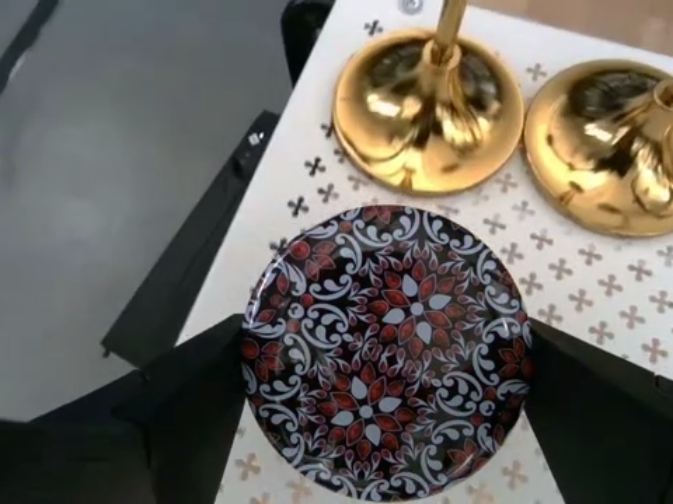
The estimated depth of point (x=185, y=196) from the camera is 1183 mm.
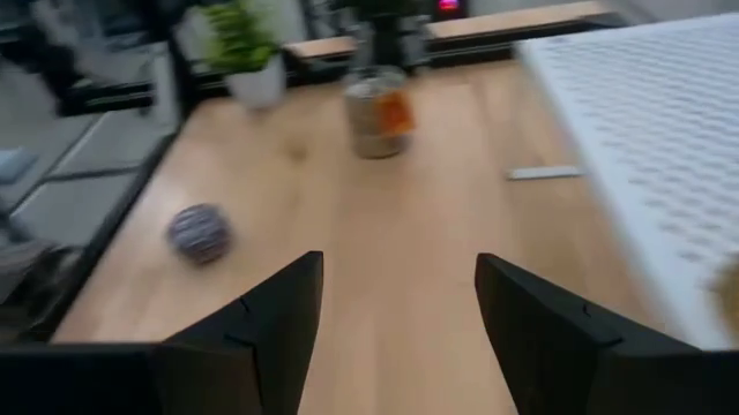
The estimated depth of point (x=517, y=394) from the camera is 83 mm.
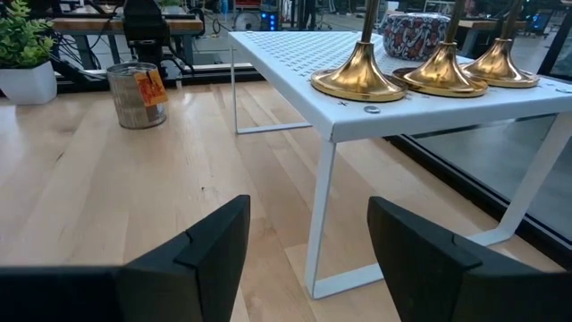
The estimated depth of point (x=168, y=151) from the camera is 417 mm.
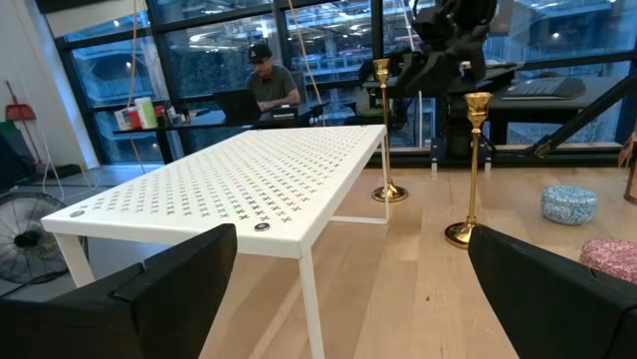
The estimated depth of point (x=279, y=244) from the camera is 187 mm.
